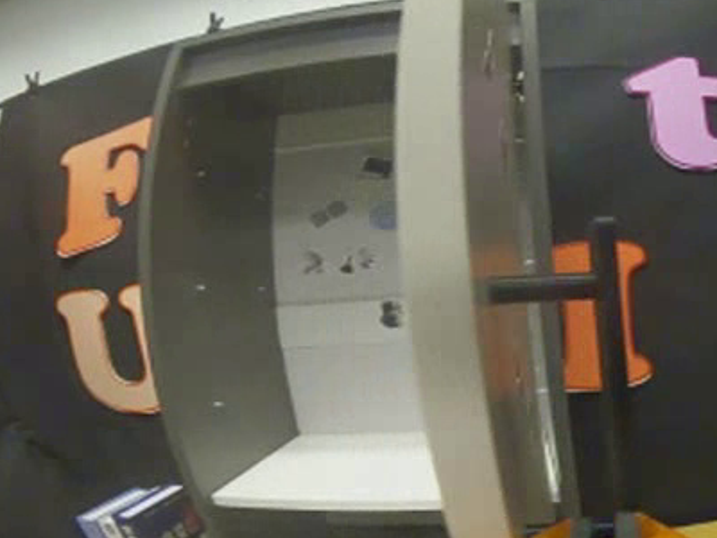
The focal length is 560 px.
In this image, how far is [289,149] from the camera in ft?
3.029

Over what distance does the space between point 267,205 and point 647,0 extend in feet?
2.780

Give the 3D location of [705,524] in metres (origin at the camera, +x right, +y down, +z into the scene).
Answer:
(0.596, 0.483, 0.752)

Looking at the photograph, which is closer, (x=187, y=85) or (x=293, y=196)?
(x=187, y=85)

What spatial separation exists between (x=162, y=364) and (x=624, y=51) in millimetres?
961

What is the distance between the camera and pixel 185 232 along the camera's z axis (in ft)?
2.149

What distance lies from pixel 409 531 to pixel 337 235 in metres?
0.505

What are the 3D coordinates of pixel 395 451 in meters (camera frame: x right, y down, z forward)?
(0.044, 0.256, 0.745)

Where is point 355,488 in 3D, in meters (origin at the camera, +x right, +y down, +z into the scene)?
(-0.017, 0.255, 0.604)

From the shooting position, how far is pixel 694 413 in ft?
2.647

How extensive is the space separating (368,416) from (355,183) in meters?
0.378

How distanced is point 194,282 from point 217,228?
0.326 feet

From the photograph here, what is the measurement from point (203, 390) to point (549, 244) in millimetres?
453

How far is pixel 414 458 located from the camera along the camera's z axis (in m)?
0.700

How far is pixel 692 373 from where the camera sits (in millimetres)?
814

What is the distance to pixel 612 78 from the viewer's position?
35.58 inches

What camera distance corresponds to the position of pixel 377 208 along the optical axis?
896 millimetres

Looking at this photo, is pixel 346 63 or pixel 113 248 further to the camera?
pixel 113 248

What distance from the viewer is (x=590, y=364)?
2.824ft

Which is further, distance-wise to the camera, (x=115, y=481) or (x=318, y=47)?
(x=115, y=481)

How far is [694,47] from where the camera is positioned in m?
0.848
